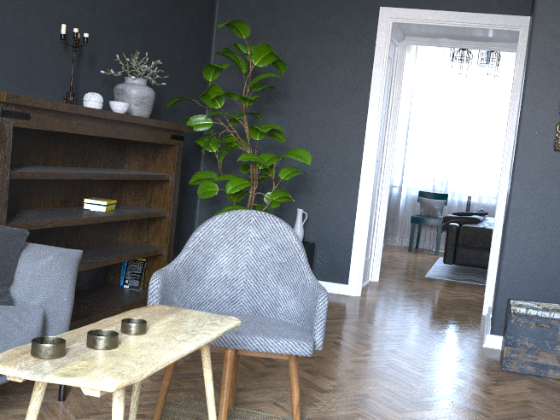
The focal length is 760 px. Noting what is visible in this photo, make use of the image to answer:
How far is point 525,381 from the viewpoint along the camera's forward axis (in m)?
3.92

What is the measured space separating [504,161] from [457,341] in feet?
5.33

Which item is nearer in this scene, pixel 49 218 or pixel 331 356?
pixel 49 218

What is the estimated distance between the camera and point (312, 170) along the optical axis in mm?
6111

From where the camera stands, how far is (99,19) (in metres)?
4.62

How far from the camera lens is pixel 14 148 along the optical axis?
392cm

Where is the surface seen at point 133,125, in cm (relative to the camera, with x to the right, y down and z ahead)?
(-81, -47, 427)

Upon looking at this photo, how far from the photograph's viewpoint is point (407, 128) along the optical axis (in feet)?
34.0

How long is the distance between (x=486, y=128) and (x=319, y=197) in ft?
15.7

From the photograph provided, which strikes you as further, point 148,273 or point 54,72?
point 148,273

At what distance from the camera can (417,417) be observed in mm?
3174

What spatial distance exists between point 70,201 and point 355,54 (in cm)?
264

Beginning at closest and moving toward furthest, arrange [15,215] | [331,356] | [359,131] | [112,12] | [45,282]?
[45,282], [15,215], [331,356], [112,12], [359,131]

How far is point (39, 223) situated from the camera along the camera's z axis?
11.8 feet

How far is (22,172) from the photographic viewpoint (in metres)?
3.42

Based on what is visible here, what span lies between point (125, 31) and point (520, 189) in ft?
8.79

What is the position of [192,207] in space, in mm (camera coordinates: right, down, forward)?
(-719, -23, 6318)

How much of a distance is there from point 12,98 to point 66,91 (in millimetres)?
1234

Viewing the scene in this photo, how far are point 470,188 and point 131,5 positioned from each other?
22.3 feet

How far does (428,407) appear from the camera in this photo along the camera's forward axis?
3.32 metres

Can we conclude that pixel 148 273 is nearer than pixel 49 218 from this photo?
No

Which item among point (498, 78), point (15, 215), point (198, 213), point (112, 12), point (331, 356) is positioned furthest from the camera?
point (498, 78)

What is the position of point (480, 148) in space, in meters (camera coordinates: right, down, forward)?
(2.71, -0.84, 10.12)
